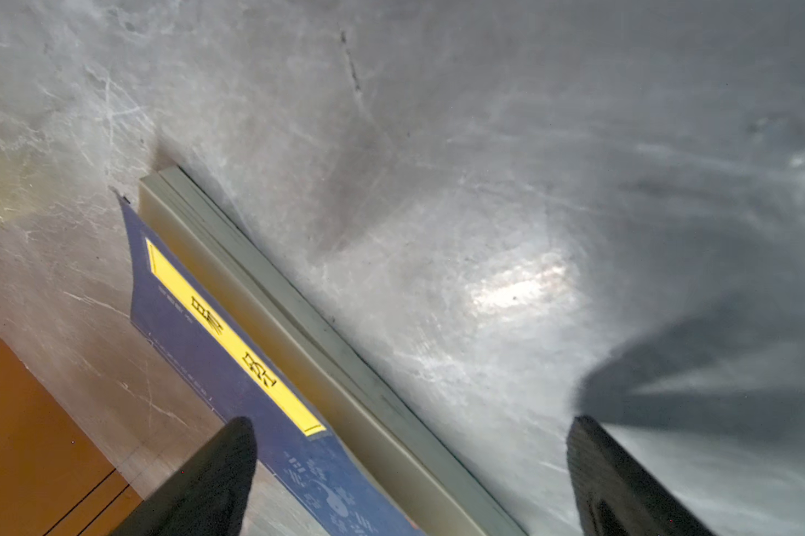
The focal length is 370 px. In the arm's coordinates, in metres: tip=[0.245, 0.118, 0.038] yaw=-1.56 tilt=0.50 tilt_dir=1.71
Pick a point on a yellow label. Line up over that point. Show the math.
Yellow label: at (164, 270)
Going straight down, the gripper lands at: (446, 357)
Gap right in the image ≈ -0.112 m
Gap up in the image ≈ 0.003 m
Image right, in the arm's axes = (cos(yaw), sin(yaw)) = (cos(-1.56), sin(-1.56)) = (0.011, -1.000)
Image up, in the arm's axes = (-sin(yaw), cos(yaw)) = (1.000, 0.011)
Move = gap right × image right + gap up × image up = -0.112 × (0.011, -1.000) + 0.003 × (1.000, 0.011) = (0.002, 0.112) m
New position = tip + move = (0.245, 0.118) + (0.002, 0.112) = (0.247, 0.230) m
Distance to move = √(0.002² + 0.112²) = 0.112 m
Lined up before moving (within 0.02 m)? 0.112 ≥ 0.02, so no
